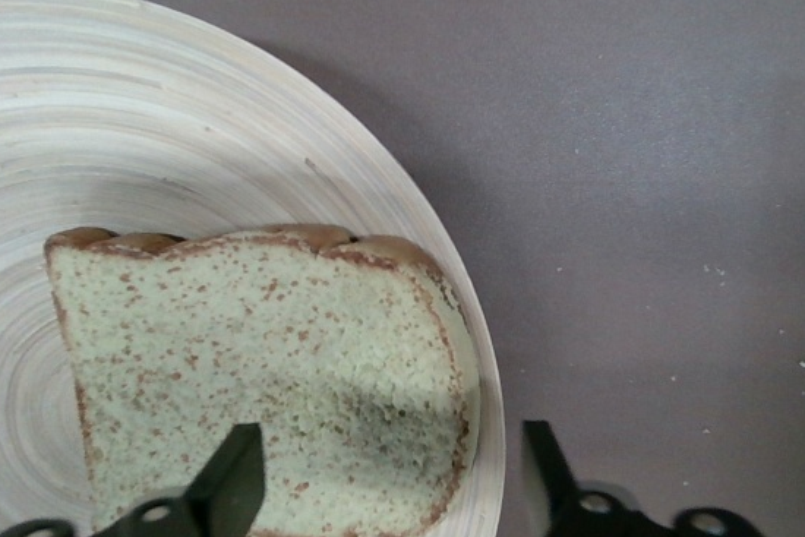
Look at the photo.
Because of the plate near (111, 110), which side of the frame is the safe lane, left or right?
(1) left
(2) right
(2)
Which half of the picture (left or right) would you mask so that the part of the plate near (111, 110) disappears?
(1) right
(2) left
(2)
